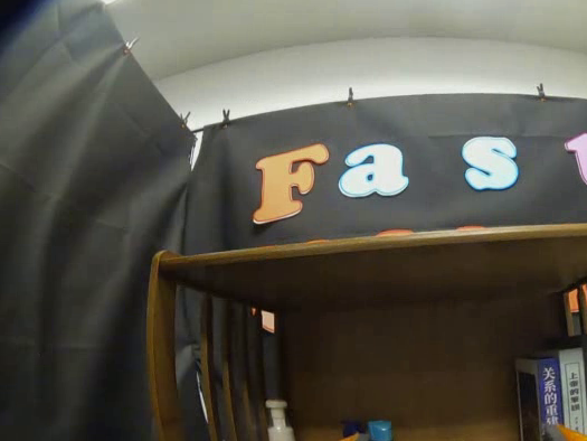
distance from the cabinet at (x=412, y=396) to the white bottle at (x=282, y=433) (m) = 0.26
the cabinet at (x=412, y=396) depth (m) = 0.59
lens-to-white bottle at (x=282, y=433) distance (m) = 0.54
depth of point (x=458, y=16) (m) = 2.00
